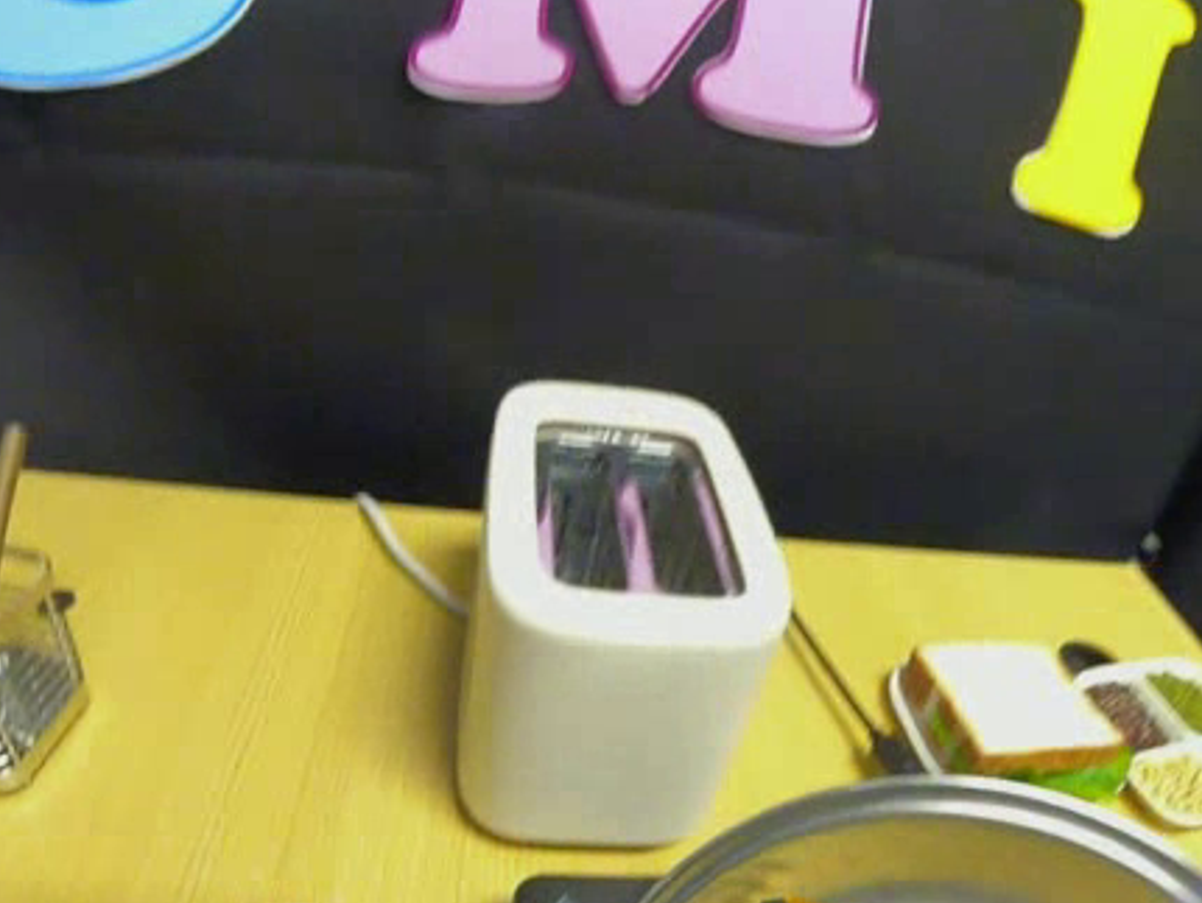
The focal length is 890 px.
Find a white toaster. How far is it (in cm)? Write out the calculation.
Location: (568, 714)
Endpoints: (474, 603), (780, 638)
Size in pixels = sqrt((780 - 474)^2 + (638 - 603)^2) = 308 px
Physical size ≈ 11.1 cm
Depth = focal length * physical size / size in pixels = 890 * 11.1 / 308 = 32.1 cm
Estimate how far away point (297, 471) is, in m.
0.669
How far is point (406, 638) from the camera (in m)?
0.489
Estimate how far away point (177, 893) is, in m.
0.322
